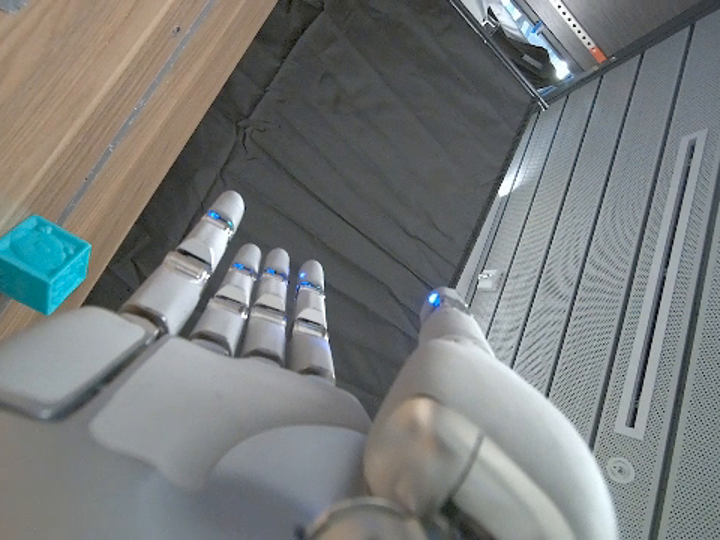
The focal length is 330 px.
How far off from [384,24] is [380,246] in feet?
1.959

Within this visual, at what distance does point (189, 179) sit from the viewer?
2.314 feet

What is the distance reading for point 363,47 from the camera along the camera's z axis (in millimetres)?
968

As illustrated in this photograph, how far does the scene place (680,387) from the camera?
1.174m

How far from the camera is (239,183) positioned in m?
0.766

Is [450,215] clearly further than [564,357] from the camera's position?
No

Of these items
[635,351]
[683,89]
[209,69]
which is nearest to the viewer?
[209,69]

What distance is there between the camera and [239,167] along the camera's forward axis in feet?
2.515

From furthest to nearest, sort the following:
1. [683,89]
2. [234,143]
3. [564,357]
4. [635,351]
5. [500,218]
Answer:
1. [500,218]
2. [683,89]
3. [564,357]
4. [635,351]
5. [234,143]

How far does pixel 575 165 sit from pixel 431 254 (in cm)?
147.3

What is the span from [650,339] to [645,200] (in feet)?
2.053

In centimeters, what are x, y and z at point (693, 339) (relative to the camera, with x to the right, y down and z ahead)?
(108.5, 21.4, 121.5)

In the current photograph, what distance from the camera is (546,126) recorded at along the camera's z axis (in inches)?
96.72

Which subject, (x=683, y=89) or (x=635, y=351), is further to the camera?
(x=683, y=89)

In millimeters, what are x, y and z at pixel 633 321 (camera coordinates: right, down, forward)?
(1027, 183, 1380)

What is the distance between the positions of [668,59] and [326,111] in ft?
6.689

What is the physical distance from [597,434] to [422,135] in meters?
1.157

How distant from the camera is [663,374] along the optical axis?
1.226 m

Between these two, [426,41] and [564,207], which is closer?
[426,41]

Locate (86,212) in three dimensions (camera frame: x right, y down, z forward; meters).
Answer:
(-0.338, -0.066, 0.377)

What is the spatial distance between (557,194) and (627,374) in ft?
3.488

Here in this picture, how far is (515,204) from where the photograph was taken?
229.6 centimetres

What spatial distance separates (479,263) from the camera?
2288mm
